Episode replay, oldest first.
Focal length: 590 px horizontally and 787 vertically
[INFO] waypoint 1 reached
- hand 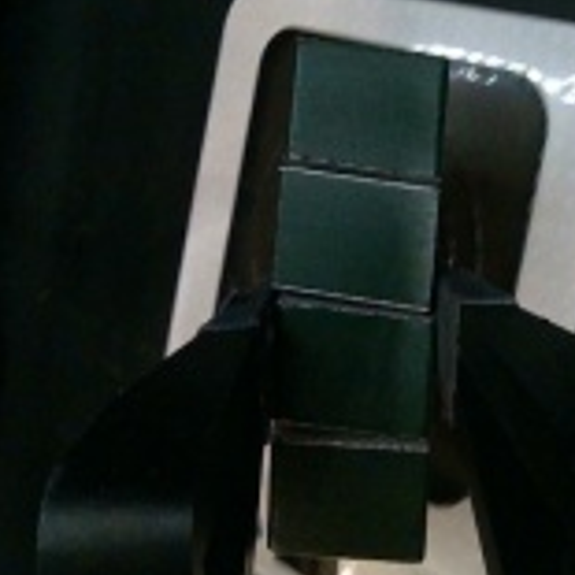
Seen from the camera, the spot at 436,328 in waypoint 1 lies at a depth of five inches.
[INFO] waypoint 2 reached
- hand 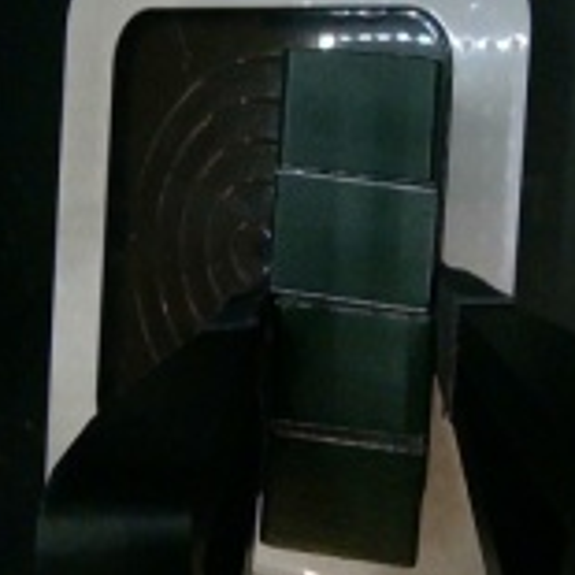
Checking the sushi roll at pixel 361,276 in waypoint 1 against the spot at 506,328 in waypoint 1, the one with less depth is the spot at 506,328 in waypoint 1.
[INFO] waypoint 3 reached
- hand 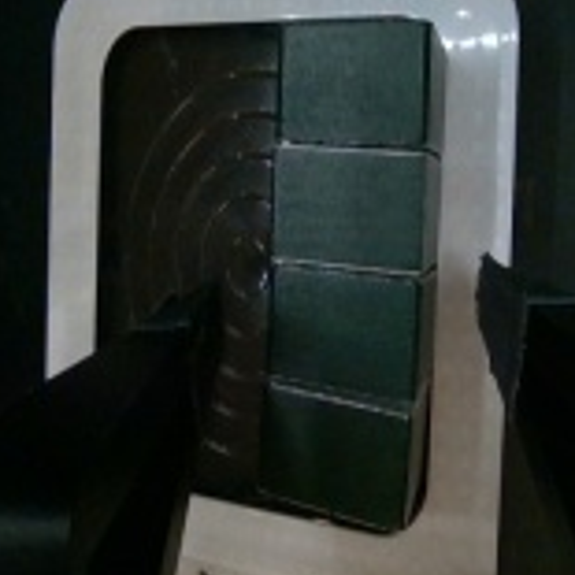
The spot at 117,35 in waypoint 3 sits eight inches from the camera.
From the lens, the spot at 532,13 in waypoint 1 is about eight inches away.
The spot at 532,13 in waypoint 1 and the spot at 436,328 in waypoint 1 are five inches apart.
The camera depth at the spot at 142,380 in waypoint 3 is four inches.
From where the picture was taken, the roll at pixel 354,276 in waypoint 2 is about five inches away.
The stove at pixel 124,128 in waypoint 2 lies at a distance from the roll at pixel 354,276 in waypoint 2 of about five inches.
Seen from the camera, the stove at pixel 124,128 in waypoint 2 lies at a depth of eight inches.
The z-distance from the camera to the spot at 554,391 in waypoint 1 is three inches.
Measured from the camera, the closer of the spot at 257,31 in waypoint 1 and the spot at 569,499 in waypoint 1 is the spot at 569,499 in waypoint 1.
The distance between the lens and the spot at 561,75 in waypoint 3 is seven inches.
